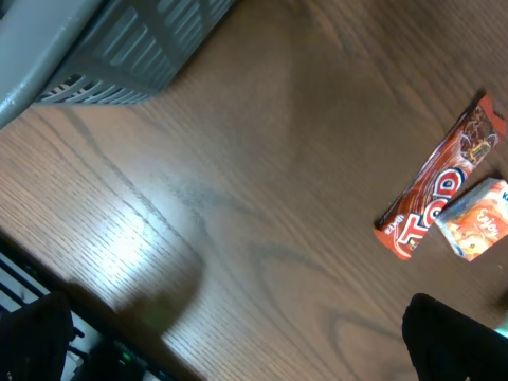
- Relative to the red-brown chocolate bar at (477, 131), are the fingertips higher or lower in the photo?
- lower
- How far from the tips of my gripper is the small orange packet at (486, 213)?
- approximately 13.5in
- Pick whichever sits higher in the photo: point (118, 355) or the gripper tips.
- the gripper tips
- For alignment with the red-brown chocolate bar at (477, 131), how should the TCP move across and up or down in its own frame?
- 9.4in to the right, then 0.9in down
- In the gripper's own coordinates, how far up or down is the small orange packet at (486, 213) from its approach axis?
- 3.7in down
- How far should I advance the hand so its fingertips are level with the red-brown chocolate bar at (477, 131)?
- approximately 10.1in
